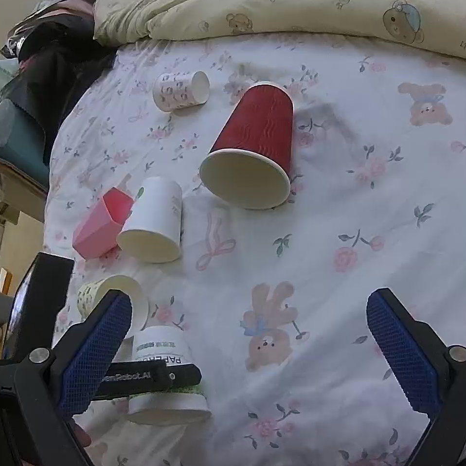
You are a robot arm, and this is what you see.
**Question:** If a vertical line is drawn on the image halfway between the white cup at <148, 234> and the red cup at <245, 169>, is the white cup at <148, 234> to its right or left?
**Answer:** Left

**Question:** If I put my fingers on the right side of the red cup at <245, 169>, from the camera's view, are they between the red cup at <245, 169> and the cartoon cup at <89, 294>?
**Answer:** No

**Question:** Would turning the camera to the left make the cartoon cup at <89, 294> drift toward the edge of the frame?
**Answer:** No

